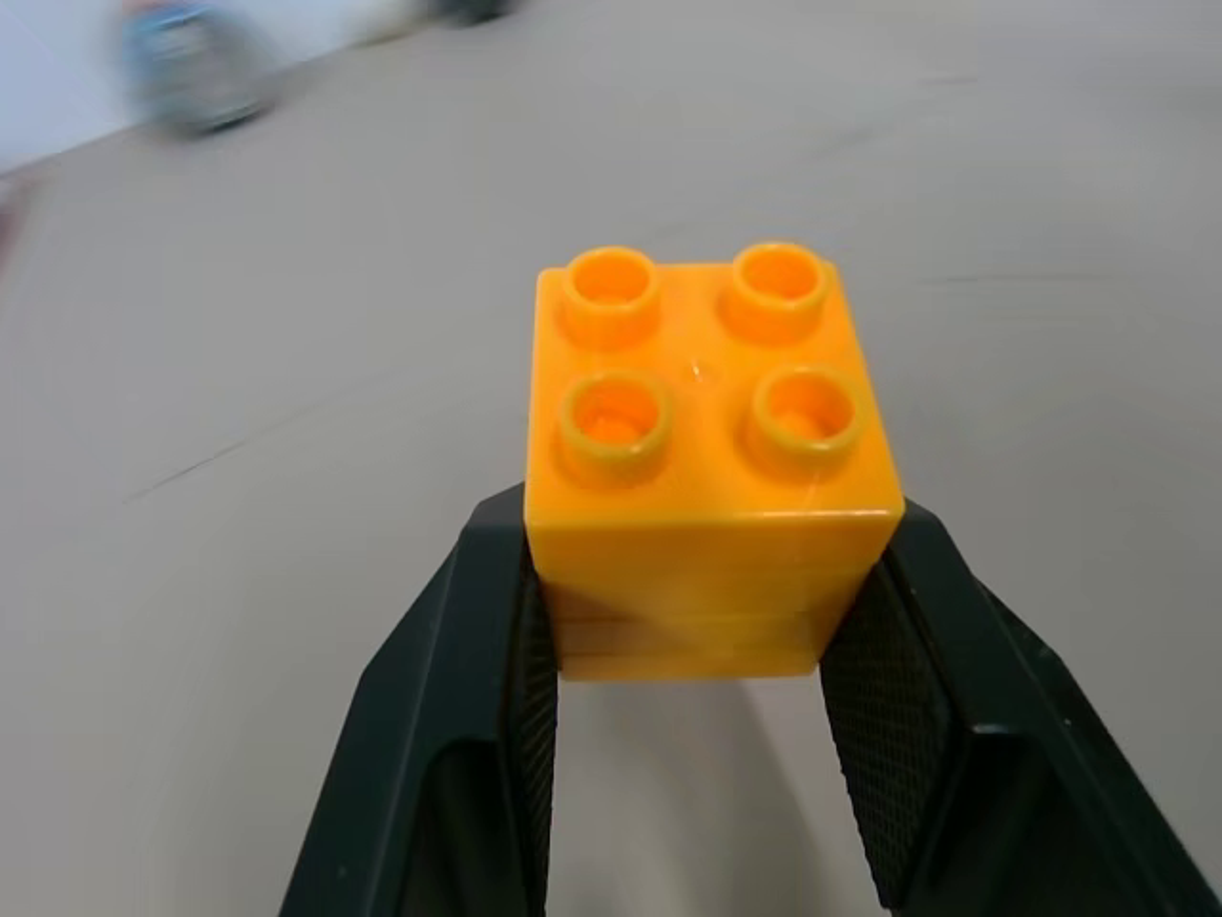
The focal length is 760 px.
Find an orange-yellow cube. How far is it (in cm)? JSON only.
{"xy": [715, 501], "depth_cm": 6.7}
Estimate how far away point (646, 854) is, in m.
0.10
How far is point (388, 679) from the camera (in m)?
0.06
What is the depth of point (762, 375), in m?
0.07
